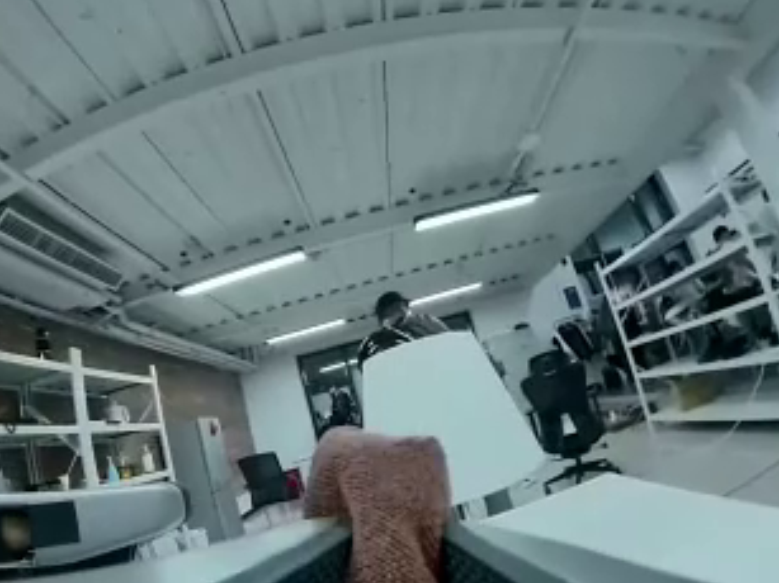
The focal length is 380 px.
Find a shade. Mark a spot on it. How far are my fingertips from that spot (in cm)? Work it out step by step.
Where the fingertips would meet: pixel (373, 515), depth: about 10.7 cm
Shade: pixel (435, 386), depth: about 39.2 cm
Ahead = object depth - fingertip depth = 39.2 - 10.7 = 28.5 cm
Right of the fingertips: about 4.6 cm
Down from the fingertips: about 0.0 cm
Straight-line distance = sqrt(ahead^2 + right^2 + down^2) = sqrt(28.5^2 + 4.6^2 + 0.0^2) = 28.9 cm
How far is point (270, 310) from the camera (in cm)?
499.5
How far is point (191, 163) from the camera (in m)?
2.27
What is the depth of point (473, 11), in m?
1.65
